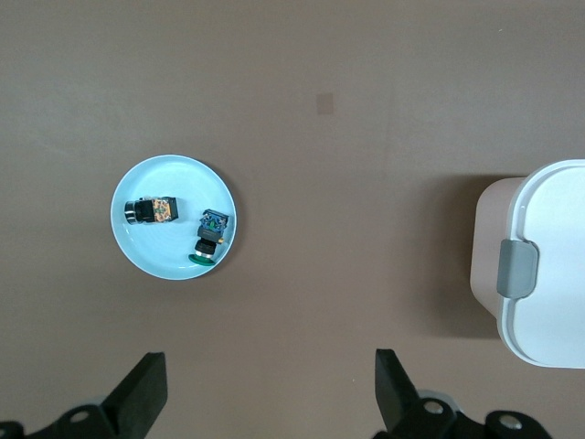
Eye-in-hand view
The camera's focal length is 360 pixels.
Report the point-to-point distance between the box latch @ (x=517, y=269) and the orange switch @ (x=151, y=210). Measure in millimetres. Roughly is fine. Digits only.
469
Report the point-to-point distance between the point at (x=414, y=412) and the point at (x=211, y=211). Measure in millimetres. Roughly is fine. Digits only.
447
Report the point-to-point distance between the point at (x=540, y=388) and the point at (x=398, y=290). Measure in millimetres. Roughly is fine. Digits only.
288
Report the point-to-point distance between the point at (x=196, y=365) and the point at (x=333, y=345). Measure in millimetres. Roughly is fine. Digits only.
222
Estimate the camera's range to the orange switch @ (x=151, y=210). Measure in millimetres. Roughly is fine. Digits only.
506
Is the gap between the camera and the point at (x=540, y=388) smaller than 1000 mm? (yes/no)
yes
